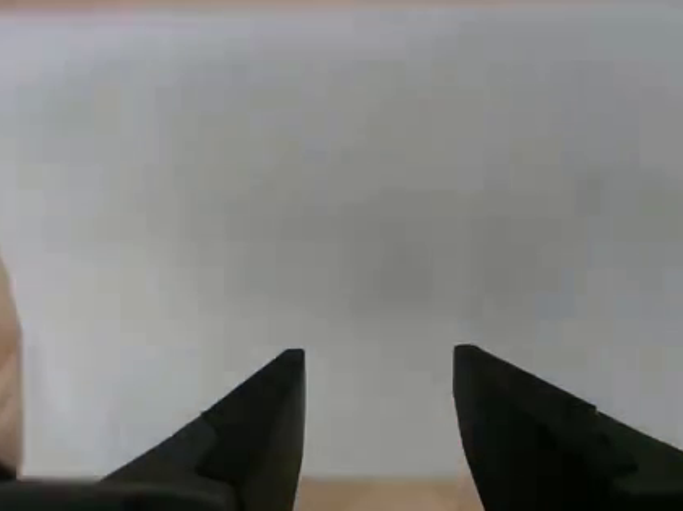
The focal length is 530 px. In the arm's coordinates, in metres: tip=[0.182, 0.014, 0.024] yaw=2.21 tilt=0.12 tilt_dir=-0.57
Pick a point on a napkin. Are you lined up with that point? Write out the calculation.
Napkin: at (375, 210)
Spot straight below the gripper: (384, 299)
Gap right in the picture ≈ -0.003 m
Gap up in the picture ≈ 0.025 m
Picture right, in the arm's axes = (cos(yaw), sin(yaw)) = (cos(2.21), sin(2.21)) = (-0.597, 0.803)
Picture up, in the arm's axes = (-sin(yaw), cos(yaw)) = (-0.803, -0.597)
Move = gap right * picture right + gap up * picture up = -0.003 * (-0.597, 0.803) + 0.025 * (-0.803, -0.597) = (-0.018, -0.017) m
New position = tip + move = (0.182, 0.014) + (-0.018, -0.017) = (0.164, -0.003) m
Length of the move = sqrt((-0.018)^2 + (-0.017)^2) = 0.025 m
Lined up (within 0.02 m)? 0.025 >= 0.02, so no
